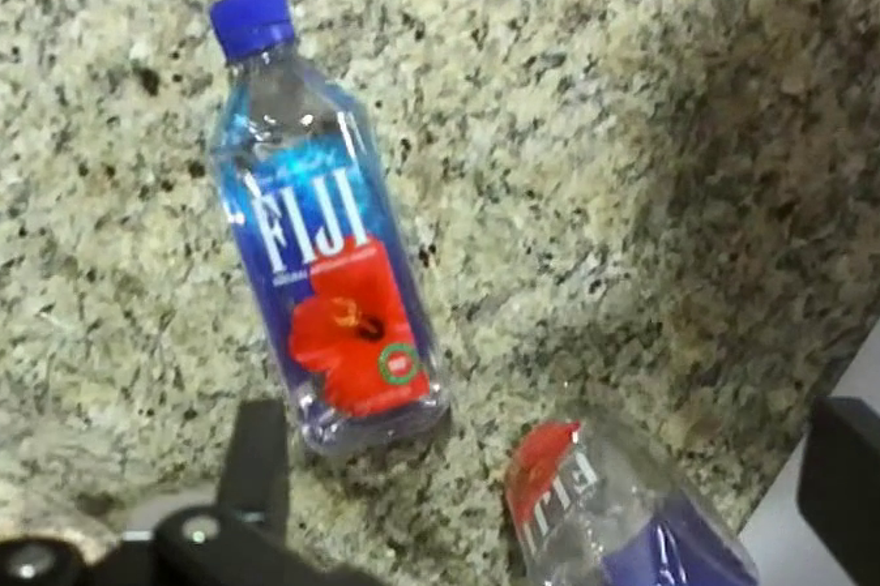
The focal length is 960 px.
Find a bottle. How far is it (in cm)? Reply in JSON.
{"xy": [636, 560], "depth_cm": 30.1}
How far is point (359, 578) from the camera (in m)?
0.098
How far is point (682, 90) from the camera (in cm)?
40.7
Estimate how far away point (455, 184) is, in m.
0.416
